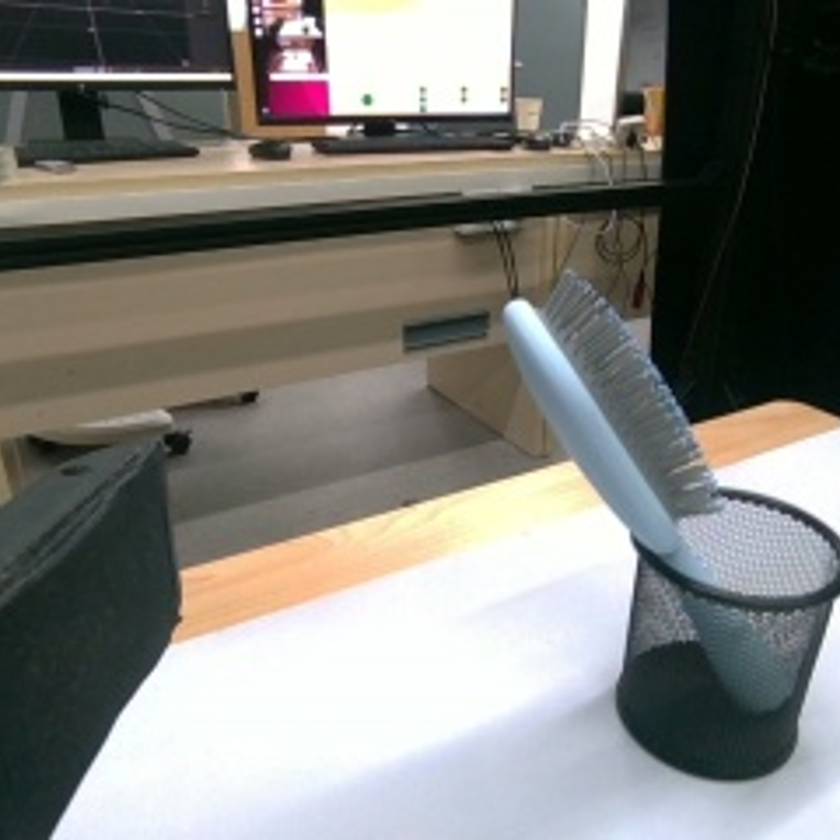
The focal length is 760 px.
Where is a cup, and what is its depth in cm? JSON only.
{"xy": [729, 621], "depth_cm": 29.4}
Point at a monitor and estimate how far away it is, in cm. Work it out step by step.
Location: (376, 64)
Endpoints: (253, 66), (512, 66)
Span in pixels = 512 - 253 = 259 px
True span: about 61.7 cm
Depth = focal length * true span / span in pixels = 760 * 61.7 / 259 = 181.1 cm
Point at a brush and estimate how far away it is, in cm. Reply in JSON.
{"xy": [593, 376], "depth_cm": 26.0}
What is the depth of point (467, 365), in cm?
212.4
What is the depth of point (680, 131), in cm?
145.4
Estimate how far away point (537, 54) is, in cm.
488.6
